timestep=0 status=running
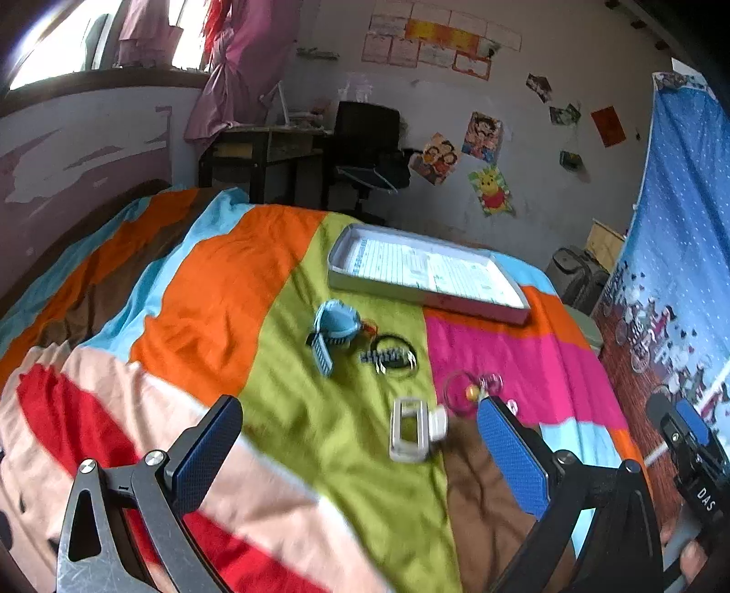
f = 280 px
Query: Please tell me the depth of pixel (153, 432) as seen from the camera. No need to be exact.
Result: Roughly 189 millimeters.
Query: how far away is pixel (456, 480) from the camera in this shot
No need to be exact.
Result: Roughly 228 millimeters from the viewpoint.
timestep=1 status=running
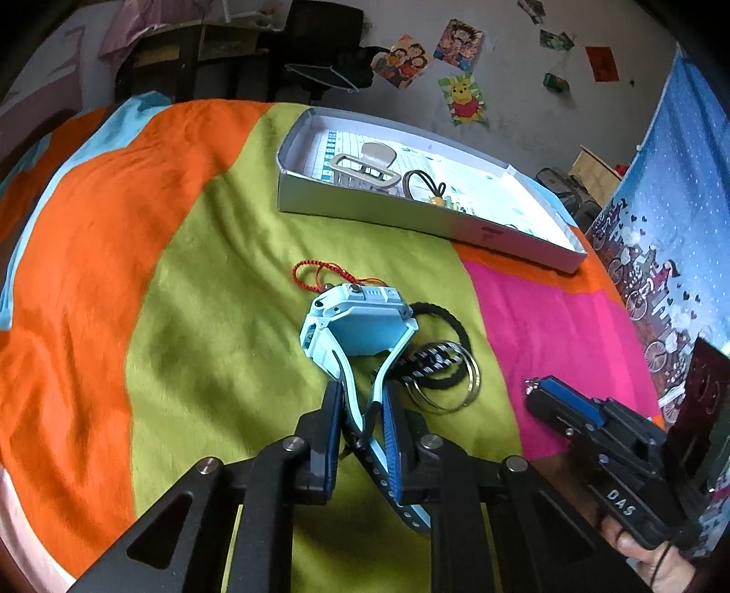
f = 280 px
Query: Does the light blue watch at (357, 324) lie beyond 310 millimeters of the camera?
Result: nope
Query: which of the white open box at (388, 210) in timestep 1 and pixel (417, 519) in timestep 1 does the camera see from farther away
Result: The white open box at (388, 210) in timestep 1 is further away.
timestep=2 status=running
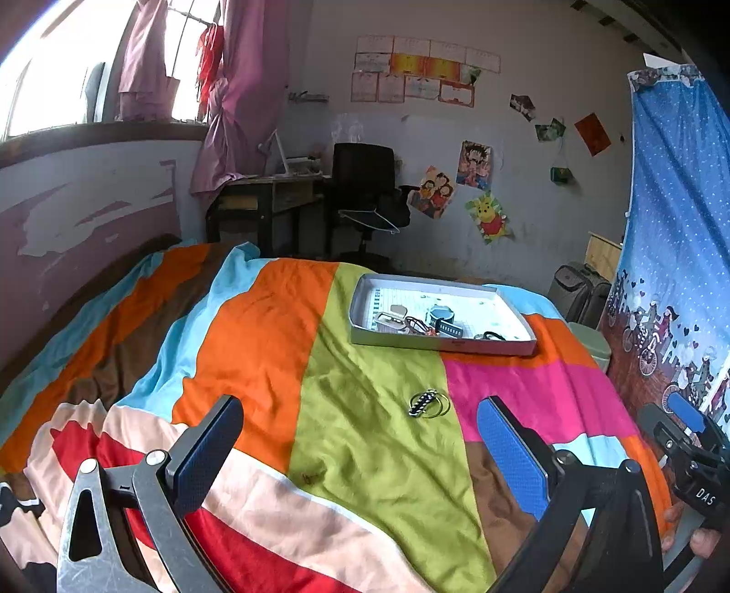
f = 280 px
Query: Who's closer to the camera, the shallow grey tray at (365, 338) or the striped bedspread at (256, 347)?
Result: The striped bedspread is closest.
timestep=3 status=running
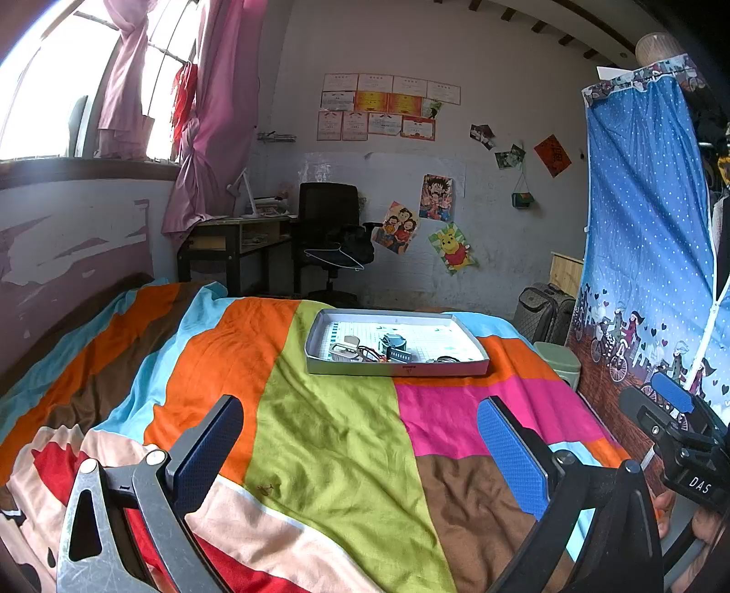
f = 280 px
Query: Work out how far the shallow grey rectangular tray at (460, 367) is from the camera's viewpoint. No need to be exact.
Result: 496 millimeters, roughly.
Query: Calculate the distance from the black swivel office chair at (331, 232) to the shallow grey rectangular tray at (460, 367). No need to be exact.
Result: 1493 millimeters
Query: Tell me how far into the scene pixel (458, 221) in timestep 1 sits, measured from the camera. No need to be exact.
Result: The camera is 215 millimeters from pixel (458, 221) in timestep 1.
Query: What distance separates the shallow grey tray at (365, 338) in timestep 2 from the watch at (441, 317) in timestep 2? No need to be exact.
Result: I'd say 150 millimeters.
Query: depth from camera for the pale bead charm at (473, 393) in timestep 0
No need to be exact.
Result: About 309 millimeters.
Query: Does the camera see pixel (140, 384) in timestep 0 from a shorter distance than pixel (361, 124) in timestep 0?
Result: yep
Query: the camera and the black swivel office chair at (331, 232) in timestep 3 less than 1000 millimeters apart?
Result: nope
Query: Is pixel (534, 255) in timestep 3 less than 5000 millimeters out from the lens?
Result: yep
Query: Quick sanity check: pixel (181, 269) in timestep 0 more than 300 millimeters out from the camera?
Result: yep
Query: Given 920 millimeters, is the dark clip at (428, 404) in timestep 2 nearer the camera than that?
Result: yep
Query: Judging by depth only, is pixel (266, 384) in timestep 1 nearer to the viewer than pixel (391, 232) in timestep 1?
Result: yep
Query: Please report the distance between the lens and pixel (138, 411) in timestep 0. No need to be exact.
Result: Somewhere near 198 millimeters.
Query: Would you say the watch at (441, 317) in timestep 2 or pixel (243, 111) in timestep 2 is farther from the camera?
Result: Pixel (243, 111) in timestep 2, I'd say.
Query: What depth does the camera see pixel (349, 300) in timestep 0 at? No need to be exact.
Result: Around 420 millimeters.
